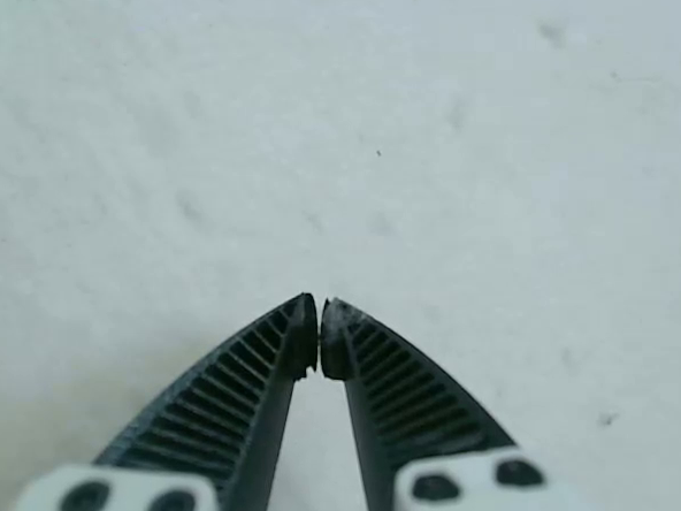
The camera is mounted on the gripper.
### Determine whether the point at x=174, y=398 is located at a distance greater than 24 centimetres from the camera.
no

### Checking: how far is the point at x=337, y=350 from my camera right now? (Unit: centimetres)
I'd say 12.1 centimetres.

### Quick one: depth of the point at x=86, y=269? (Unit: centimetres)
Somewhere near 16.7 centimetres.

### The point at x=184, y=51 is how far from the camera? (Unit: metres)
It's roughly 0.195 metres from the lens.

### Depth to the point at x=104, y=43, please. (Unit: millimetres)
191 millimetres, roughly.

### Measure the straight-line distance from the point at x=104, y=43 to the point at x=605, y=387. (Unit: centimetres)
Estimated: 22.1 centimetres.

